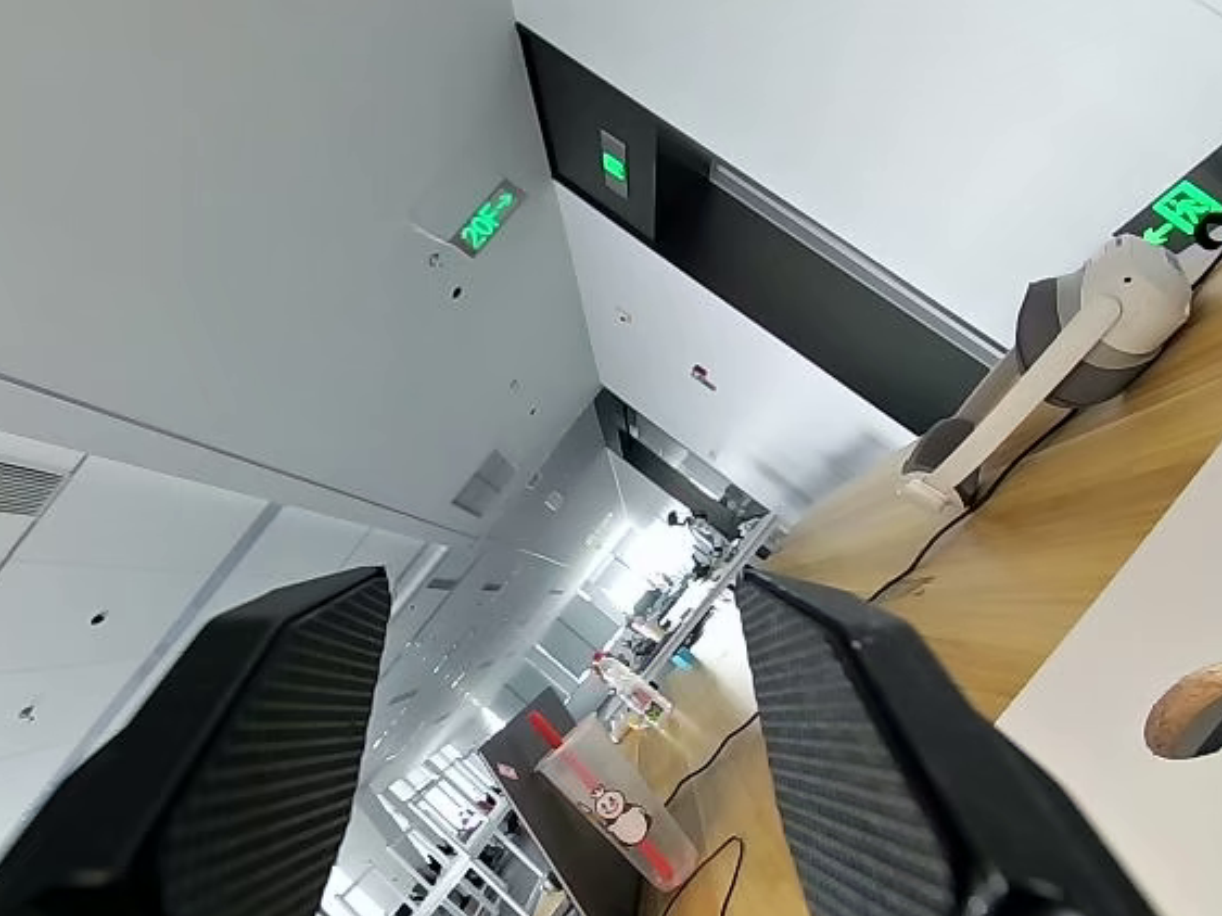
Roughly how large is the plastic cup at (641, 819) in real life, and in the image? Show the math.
Real size: about 17.3 cm
Edges: (563, 741), (691, 869)
Size in the image = sqrt((691 - 563)^2 + (869 - 741)^2) = 181 px
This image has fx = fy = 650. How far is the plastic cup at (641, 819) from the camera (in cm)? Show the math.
Distance from the camera = focal length * real size / size in the image = 650 * 17.3 / 181 = 62.1 cm
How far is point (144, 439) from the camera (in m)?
1.843
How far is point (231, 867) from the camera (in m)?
0.061
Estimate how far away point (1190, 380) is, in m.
0.467
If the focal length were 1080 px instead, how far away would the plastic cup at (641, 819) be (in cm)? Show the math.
Distance from the camera = focal length * real size / size in the image = 1080 * 17.3 / 181 = 103.2 cm
